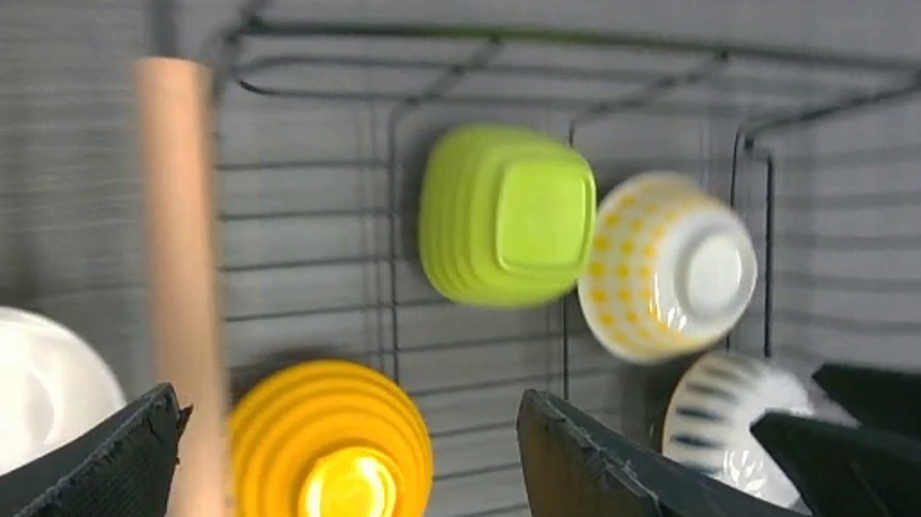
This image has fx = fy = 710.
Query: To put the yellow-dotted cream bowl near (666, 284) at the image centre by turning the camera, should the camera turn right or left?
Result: right
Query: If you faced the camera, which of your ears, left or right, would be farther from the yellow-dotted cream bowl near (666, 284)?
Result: right
